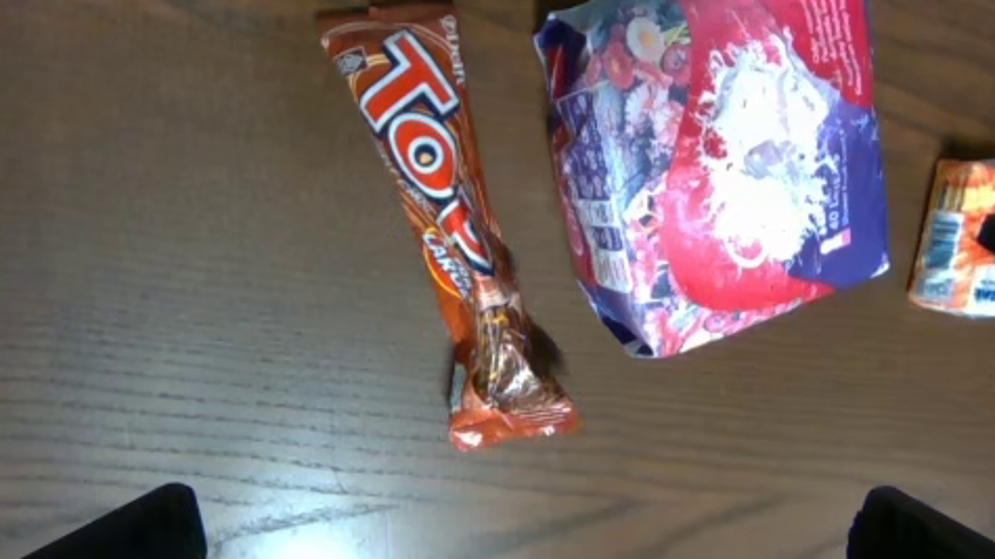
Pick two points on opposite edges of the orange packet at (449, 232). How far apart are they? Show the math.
Actual span ≈ 16.9 cm
Endpoints: (382, 9), (510, 436)
Span in the image = √((510 − 382)² + (436 − 9)²) = 446 px
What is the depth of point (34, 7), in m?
0.221
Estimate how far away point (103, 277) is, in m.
0.241
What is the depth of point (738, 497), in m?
0.341
